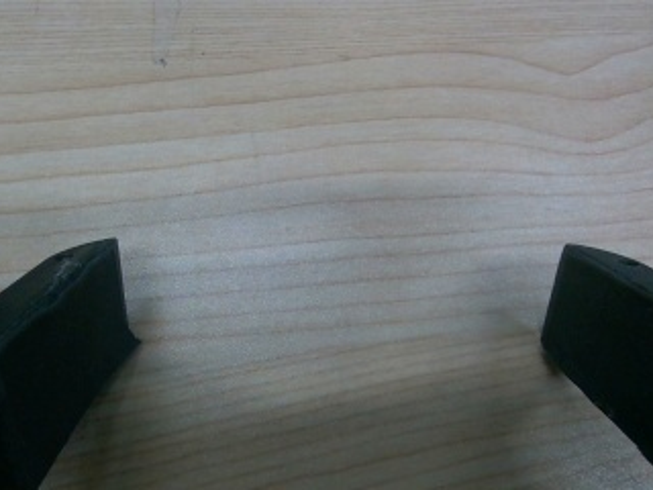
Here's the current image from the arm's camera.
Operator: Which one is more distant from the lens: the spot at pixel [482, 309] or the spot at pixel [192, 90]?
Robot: spot at pixel [192, 90]
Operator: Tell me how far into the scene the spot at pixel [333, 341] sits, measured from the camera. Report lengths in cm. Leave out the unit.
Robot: 9.7
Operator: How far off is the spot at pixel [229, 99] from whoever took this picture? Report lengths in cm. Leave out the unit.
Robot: 12.4
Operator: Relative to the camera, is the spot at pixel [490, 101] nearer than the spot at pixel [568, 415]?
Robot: no
